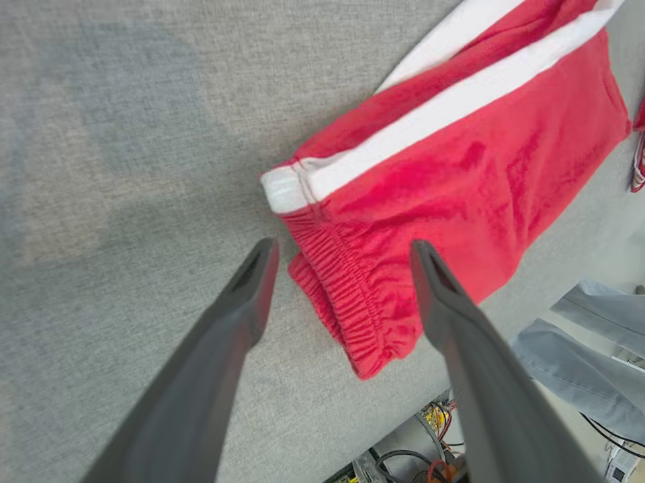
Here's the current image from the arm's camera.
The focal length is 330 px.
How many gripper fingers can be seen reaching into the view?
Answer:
There are two gripper fingers.
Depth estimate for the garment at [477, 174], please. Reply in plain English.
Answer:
Roughly 7.8 inches from the viewpoint.
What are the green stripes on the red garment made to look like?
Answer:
The stripes are white, not green.
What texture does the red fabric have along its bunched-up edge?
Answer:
Gathered, ribbed ruffles
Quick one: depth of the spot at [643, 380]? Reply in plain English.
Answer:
Around 23.6 inches.
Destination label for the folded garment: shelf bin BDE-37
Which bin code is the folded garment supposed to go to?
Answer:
BDE-37
